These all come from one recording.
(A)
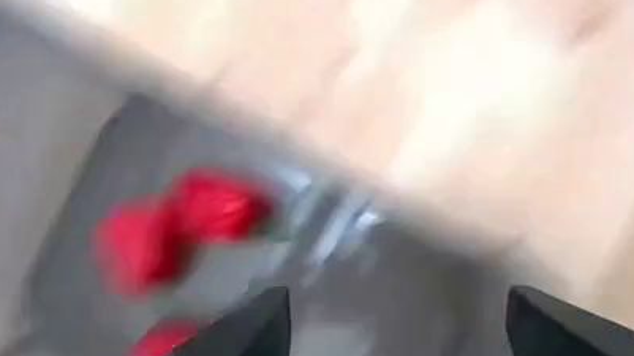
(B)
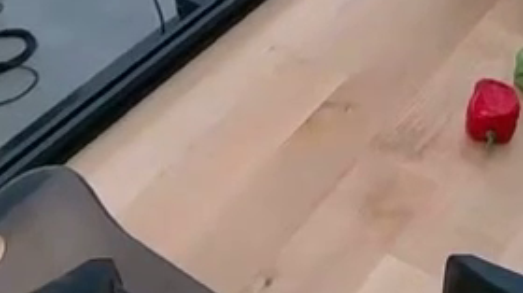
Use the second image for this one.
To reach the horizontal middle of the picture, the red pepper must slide left.
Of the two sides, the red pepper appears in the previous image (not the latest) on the left.
